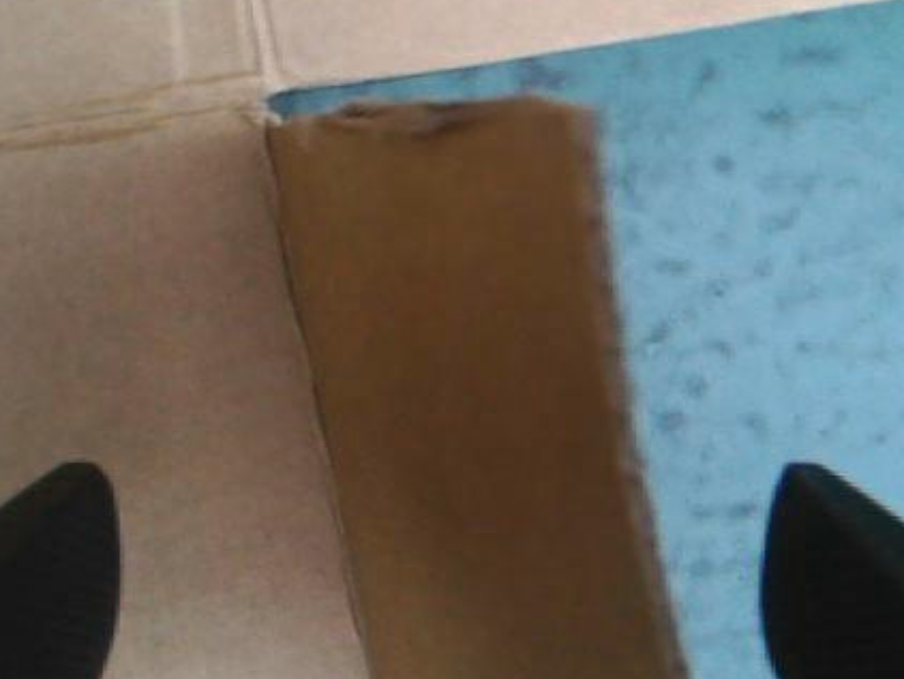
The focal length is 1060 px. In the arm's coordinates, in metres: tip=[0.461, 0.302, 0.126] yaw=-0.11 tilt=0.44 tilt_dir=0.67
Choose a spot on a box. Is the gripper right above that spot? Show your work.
Box: pixel (26, 16)
Spot straight below the gripper: (363, 466)
Gap right in the picture ≈ -0.045 m
Gap up in the picture ≈ 0.062 m
Picture right, in the arm's axes = (cos(yaw), sin(yaw)) = (cos(-0.11), sin(-0.11)) = (0.994, -0.110)
Picture up, in the arm's axes = (-sin(yaw), cos(yaw)) = (0.110, 0.994)
Move = gap right * picture right + gap up * picture up = -0.045 * (0.994, -0.110) + 0.062 * (0.110, 0.994) = (-0.038, 0.067) m
Target = tip + move = (0.461, 0.302) + (-0.038, 0.067) = (0.423, 0.369) m
Length of the move = sqrt((-0.038)^2 + 0.067^2) = 0.077 m
Lined up (within 0.02 m)? 0.077 >= 0.02, so no
